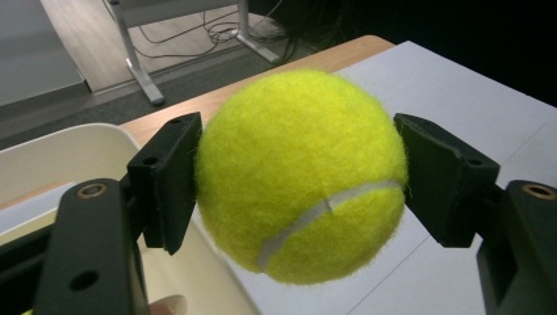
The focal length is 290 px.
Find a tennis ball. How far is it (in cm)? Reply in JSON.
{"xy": [300, 162], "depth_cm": 5.8}
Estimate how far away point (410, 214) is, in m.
0.325
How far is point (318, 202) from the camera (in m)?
0.058
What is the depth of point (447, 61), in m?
0.583
